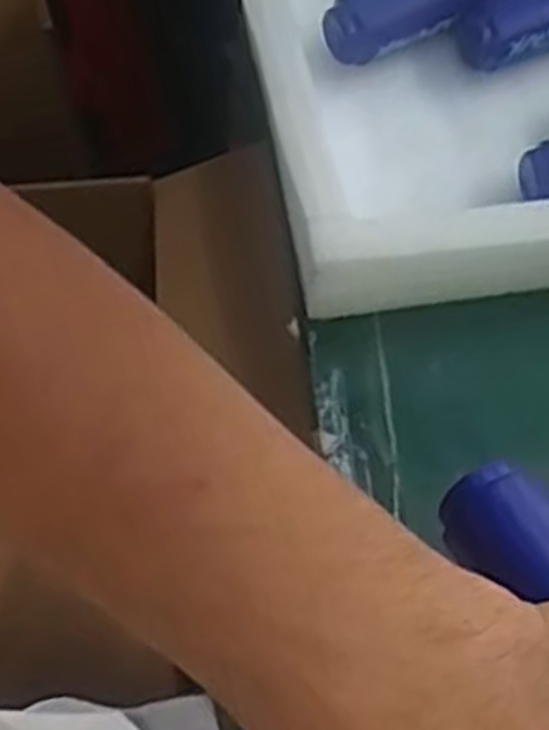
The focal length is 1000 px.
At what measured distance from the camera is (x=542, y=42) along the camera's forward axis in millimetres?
496

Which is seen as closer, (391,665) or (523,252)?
(391,665)

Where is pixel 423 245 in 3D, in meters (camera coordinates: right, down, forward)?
(0.063, -0.050, 0.426)

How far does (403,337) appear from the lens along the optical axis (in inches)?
18.09

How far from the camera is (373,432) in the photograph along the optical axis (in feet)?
1.407

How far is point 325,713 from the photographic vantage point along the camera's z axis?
19.2cm

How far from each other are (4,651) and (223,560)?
0.421m

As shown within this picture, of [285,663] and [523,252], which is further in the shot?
[523,252]

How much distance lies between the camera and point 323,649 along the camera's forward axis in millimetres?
194

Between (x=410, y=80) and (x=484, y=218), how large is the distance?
0.353 feet

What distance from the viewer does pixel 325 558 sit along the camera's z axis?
20.4 centimetres

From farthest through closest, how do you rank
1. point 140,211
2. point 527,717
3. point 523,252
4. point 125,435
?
point 140,211
point 523,252
point 125,435
point 527,717

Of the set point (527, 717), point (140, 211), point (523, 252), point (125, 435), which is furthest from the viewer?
point (140, 211)

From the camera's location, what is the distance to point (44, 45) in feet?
2.698

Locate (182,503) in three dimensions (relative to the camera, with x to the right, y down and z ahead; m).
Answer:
(-0.019, 0.029, 0.209)

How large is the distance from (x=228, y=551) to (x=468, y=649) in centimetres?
5.3

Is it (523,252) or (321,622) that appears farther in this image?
(523,252)

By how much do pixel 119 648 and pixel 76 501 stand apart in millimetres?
378

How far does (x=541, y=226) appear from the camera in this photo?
17.07 inches

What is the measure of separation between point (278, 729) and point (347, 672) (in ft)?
0.065

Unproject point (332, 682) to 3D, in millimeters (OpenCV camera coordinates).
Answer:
(11, 63, 192)

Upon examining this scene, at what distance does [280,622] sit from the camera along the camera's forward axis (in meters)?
0.197

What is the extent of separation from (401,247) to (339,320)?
0.171ft
